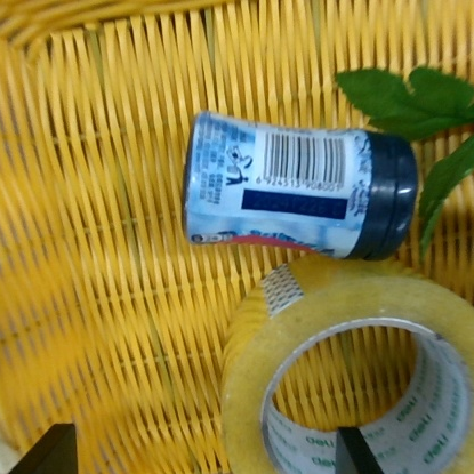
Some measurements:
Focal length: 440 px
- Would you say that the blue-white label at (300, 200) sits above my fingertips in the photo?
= yes
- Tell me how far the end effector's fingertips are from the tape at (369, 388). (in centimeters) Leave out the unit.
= 9.1
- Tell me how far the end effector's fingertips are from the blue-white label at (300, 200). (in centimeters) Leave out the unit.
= 9.2
